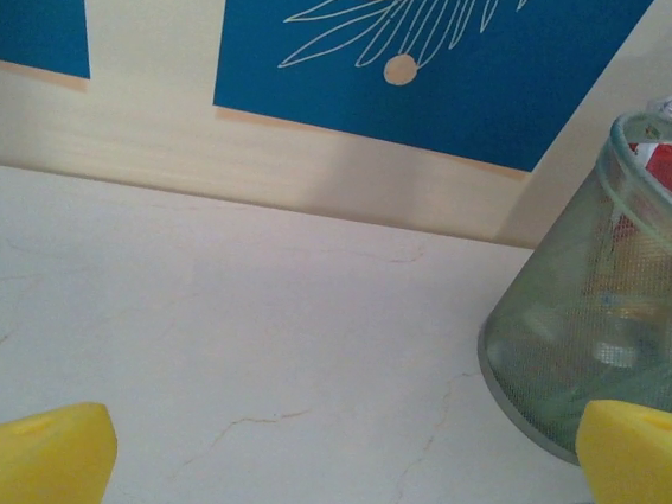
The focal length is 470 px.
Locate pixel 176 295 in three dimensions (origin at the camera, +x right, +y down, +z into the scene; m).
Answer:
(-0.164, 0.045, 0.478)

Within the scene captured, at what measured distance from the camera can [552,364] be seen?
0.428 metres

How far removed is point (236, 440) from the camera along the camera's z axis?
395mm

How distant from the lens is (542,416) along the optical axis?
45.6 cm

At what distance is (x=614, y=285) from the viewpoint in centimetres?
36.3

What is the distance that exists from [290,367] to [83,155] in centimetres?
34.6

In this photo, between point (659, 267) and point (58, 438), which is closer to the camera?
point (58, 438)

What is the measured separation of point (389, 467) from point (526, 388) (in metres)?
0.160

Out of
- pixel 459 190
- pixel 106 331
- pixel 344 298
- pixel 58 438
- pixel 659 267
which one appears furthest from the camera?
pixel 459 190

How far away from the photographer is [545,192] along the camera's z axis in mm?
651

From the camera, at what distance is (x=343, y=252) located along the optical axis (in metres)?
0.595

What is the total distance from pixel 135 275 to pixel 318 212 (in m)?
0.253

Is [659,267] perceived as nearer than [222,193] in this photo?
Yes

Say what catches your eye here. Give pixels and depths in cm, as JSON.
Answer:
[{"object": "bench", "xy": [255, 359], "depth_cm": 45.4}]

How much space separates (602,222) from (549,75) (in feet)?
0.760

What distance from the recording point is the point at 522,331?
466 mm

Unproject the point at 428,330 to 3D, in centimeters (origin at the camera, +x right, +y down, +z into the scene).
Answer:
(10.8, 9.1, 54.5)

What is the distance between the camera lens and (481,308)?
0.598 m
